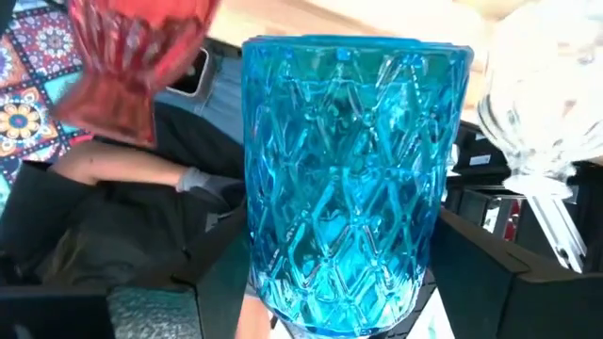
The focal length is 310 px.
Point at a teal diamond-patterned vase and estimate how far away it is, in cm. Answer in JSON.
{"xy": [352, 98], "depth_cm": 6.8}
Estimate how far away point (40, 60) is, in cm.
161.5
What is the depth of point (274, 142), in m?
0.077
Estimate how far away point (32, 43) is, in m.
1.597
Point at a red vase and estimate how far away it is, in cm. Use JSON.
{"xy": [138, 36], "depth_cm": 10.6}
